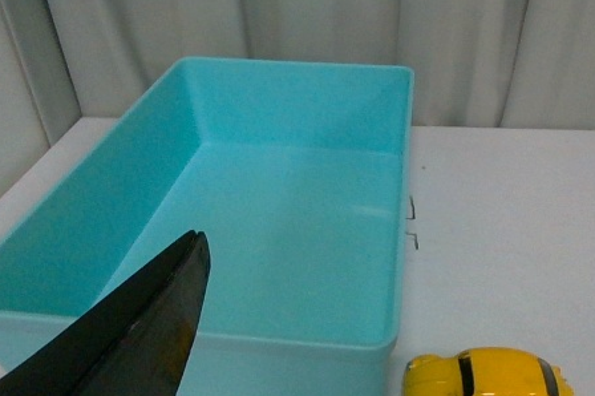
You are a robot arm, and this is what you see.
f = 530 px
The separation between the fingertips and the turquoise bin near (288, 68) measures 0.44 meters.
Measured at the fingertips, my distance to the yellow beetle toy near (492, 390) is 0.25 meters.
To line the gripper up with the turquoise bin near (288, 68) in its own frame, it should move 0.08 meters left and 0.15 meters down.
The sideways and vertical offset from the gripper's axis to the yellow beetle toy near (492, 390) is 0.06 meters right and 0.21 meters down.
